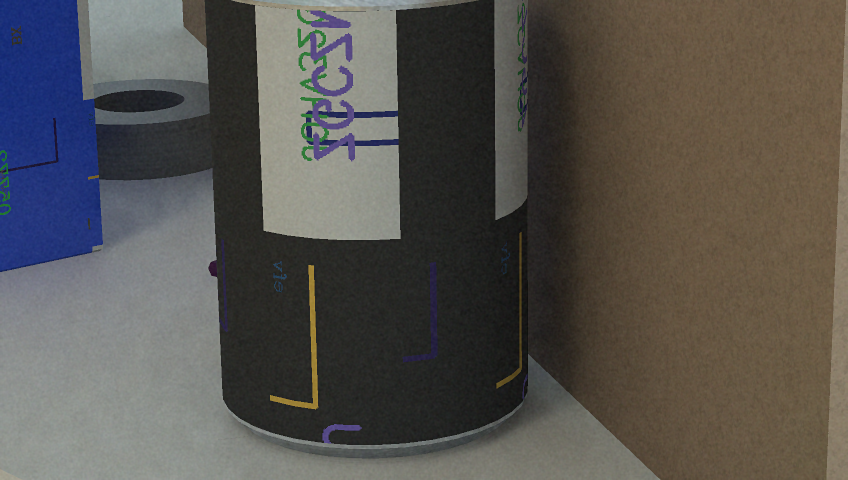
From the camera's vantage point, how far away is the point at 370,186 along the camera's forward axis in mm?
490

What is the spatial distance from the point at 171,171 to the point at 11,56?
0.386 feet

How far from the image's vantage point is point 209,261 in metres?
0.657

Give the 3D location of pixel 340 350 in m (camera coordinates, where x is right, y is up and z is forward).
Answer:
(-0.019, -0.025, 0.502)

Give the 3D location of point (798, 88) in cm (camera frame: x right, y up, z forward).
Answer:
(6.9, 2.8, 41.4)

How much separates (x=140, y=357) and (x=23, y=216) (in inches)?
3.52

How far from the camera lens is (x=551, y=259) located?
0.554 meters

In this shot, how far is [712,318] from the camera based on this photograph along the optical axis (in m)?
0.463

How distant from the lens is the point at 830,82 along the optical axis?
0.402 metres

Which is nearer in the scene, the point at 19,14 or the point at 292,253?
the point at 292,253

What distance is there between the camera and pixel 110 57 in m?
0.920

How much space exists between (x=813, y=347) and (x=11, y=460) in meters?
0.196

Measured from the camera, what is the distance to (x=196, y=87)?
0.785 metres

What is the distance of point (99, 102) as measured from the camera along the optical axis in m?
0.775

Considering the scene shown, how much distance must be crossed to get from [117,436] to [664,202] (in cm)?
14.4

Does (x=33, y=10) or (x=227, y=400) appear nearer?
(x=227, y=400)

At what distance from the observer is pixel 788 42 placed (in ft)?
1.366

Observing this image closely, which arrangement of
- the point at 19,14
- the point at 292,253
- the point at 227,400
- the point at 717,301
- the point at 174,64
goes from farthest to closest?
the point at 174,64 > the point at 19,14 > the point at 227,400 > the point at 292,253 > the point at 717,301

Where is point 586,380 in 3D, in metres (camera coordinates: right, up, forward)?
(0.039, -0.034, 0.539)

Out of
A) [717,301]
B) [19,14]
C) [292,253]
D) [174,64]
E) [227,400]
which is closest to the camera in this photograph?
[717,301]

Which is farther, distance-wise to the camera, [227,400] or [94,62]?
[94,62]

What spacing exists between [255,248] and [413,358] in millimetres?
43

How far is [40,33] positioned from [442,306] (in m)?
0.192
